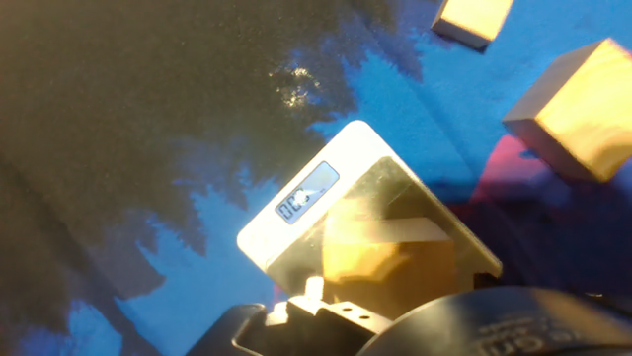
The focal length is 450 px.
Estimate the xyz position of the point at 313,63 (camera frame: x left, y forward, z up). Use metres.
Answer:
(0.005, 0.266, 0.069)

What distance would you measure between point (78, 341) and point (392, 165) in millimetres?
232

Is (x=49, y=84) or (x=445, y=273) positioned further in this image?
(x=49, y=84)

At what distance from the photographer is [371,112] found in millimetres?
268

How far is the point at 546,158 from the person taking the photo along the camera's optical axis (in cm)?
25.8

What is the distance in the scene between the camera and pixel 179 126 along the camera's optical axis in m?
0.27

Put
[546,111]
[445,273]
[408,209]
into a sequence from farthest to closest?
1. [408,209]
2. [546,111]
3. [445,273]

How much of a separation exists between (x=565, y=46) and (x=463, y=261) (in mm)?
137

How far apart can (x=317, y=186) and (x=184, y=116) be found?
0.09 metres

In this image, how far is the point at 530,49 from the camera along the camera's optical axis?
260 mm

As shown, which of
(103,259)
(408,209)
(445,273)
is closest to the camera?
(445,273)

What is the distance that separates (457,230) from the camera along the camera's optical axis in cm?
26.2

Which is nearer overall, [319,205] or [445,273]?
[445,273]

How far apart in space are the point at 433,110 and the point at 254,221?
0.13 meters

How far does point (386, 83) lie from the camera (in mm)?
265

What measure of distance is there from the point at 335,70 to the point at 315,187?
7.0 cm

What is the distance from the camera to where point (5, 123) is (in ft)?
0.91

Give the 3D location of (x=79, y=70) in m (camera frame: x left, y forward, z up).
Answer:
(0.148, 0.273, 0.066)

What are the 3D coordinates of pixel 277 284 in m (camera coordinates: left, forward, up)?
(0.027, 0.268, -0.063)

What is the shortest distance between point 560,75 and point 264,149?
16.7 cm

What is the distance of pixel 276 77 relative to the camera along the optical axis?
0.879ft

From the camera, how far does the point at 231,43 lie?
0.876 feet
